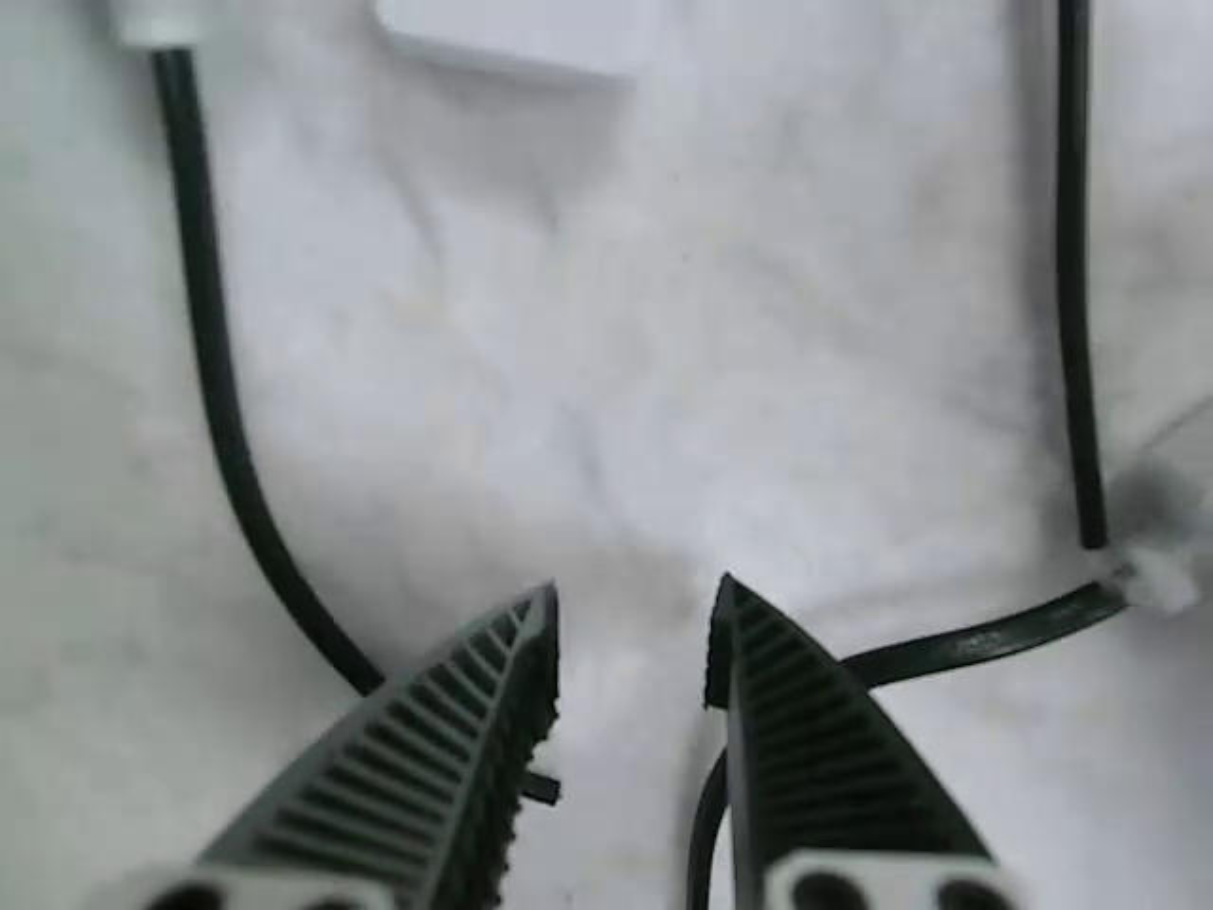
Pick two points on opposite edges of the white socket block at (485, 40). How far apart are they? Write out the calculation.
Physical span ≈ 2.6 cm
Edge pixels: (395, 40), (651, 40)
Span in the image = 651 - 395 = 256 px
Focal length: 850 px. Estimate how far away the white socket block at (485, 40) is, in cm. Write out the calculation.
Distance from the camera = focal length * physical span / span in the image = 850 * 2.6 / 256 = 8.6 cm
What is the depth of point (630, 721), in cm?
13.9
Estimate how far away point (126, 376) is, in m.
0.120
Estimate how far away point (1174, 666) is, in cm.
13.2
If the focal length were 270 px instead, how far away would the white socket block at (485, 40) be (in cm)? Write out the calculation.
Distance from the camera = focal length * physical span / span in the image = 270 * 2.6 / 256 = 2.7 cm
